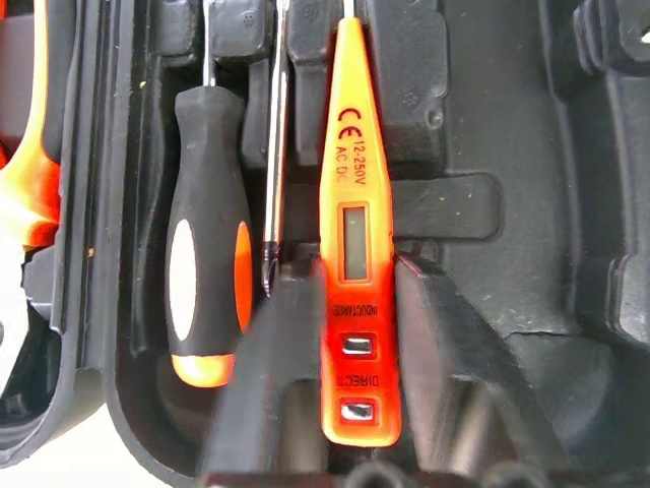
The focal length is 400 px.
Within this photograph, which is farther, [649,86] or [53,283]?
[53,283]

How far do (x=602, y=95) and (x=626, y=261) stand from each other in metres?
0.04

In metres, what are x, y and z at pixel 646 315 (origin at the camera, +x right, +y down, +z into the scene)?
(0.071, 0.015, 0.087)

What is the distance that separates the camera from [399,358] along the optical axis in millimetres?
113

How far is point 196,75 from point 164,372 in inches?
3.51

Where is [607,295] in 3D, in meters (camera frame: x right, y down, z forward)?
(0.066, 0.012, 0.093)

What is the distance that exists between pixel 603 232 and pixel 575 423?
0.164 feet

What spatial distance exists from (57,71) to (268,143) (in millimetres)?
66

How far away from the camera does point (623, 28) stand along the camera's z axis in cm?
8.9

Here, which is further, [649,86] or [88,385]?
[88,385]

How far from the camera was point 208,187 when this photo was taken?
10.9 centimetres

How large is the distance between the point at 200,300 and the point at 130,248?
2.6 centimetres

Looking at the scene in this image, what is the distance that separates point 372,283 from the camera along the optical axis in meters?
0.12

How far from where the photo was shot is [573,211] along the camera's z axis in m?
0.11

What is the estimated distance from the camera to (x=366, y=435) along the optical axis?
0.11m

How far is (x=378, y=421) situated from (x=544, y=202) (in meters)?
0.08

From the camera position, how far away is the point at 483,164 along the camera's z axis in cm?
11.5

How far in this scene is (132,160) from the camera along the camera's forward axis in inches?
4.38

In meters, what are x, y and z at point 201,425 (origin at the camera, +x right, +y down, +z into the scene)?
(-0.035, 0.051, 0.113)

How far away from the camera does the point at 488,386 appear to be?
0.07m
